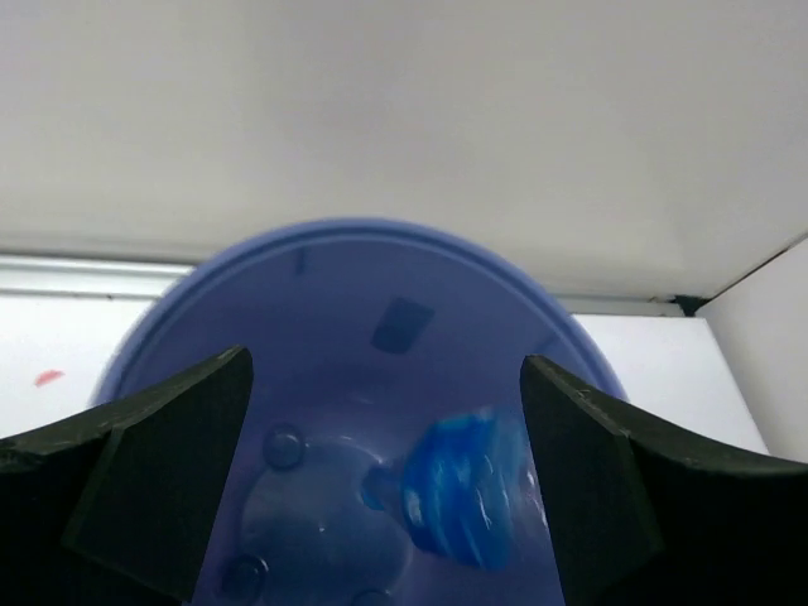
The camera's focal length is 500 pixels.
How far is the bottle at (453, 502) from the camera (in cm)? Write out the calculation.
Real size ≈ 8.4 cm
Edge pixels: (434, 425), (469, 564)
Size in pixels = √((469 - 434)² + (564 - 425)²) = 143 px
Depth = focal length × real size / size in pixels = 500 × 8.4 / 143 = 29.4 cm
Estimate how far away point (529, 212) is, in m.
0.53
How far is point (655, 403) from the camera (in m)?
0.61
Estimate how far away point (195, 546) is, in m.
0.11
